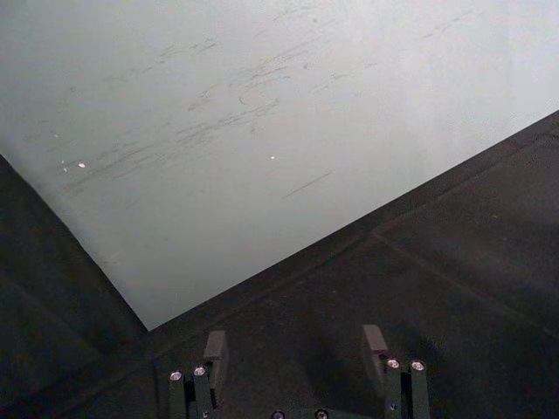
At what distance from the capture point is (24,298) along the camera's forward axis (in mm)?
541

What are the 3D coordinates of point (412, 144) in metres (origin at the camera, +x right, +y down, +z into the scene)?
(0.317, -0.144, 0.826)

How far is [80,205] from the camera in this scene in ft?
2.048

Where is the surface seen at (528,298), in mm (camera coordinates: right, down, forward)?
(202, 77, 278)

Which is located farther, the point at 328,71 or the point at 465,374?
the point at 328,71

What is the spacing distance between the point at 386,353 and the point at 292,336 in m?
0.177

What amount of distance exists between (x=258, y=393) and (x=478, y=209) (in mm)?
305

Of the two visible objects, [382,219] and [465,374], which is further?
[382,219]

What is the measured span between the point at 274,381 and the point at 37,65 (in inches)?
23.11

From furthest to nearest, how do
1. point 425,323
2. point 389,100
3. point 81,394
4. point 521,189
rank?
point 389,100
point 521,189
point 81,394
point 425,323

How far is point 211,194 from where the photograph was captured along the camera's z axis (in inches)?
27.41

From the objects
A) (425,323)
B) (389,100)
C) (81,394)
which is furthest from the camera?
(389,100)

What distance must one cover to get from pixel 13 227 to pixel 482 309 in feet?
2.092

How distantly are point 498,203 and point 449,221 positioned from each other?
58mm

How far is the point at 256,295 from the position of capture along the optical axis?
39.7 cm

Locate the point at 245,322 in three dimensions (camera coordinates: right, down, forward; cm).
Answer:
(-3.7, 12.6, 36.5)

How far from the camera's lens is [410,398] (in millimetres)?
139

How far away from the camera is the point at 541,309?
268mm

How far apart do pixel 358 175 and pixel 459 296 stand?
0.521 m

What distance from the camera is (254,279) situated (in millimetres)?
422

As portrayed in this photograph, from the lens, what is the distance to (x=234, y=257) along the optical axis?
29.74 inches

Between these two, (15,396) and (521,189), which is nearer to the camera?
(521,189)

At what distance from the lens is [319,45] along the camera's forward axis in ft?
2.225
